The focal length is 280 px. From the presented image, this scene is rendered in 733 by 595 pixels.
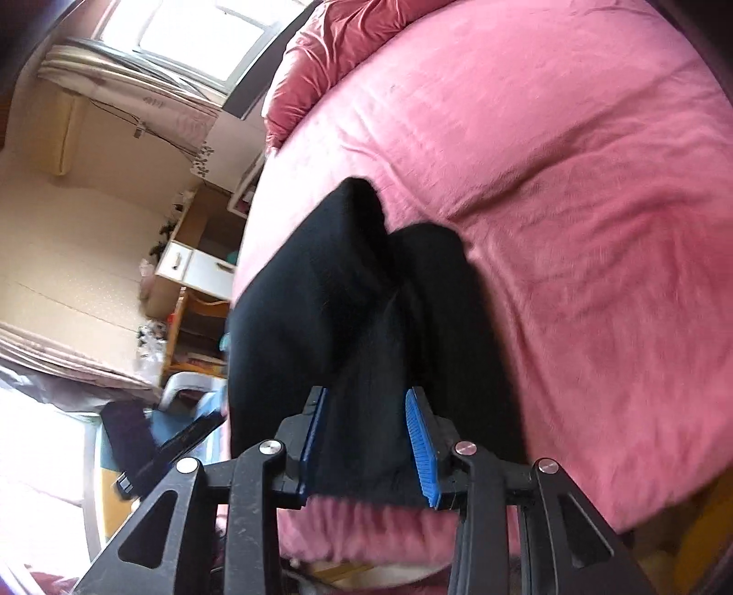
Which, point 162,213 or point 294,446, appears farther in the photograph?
point 162,213

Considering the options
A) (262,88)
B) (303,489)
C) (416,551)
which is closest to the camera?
(303,489)

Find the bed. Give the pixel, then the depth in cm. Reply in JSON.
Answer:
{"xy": [573, 229], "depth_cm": 14.0}

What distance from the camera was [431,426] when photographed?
91 millimetres

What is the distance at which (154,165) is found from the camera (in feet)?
5.04

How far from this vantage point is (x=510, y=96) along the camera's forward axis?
0.20m

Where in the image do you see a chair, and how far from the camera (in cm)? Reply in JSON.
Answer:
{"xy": [183, 388], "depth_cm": 90.5}

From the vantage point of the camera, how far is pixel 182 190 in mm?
1803

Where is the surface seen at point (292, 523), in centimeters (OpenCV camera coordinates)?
(-8.9, 25.0, 26.8)

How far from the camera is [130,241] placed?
1.62 metres

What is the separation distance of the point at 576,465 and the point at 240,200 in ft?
6.94

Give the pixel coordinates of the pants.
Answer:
(366, 311)

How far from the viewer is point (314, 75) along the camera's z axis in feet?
2.54

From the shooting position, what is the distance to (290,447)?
80 mm

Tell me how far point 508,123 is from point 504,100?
50 millimetres

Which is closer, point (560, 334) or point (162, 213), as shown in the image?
point (560, 334)

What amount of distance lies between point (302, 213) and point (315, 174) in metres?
0.10

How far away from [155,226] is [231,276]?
42.32 inches

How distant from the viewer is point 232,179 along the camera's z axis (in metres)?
1.79

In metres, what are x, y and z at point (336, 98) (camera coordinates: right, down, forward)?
(-0.094, -0.672, 0.685)
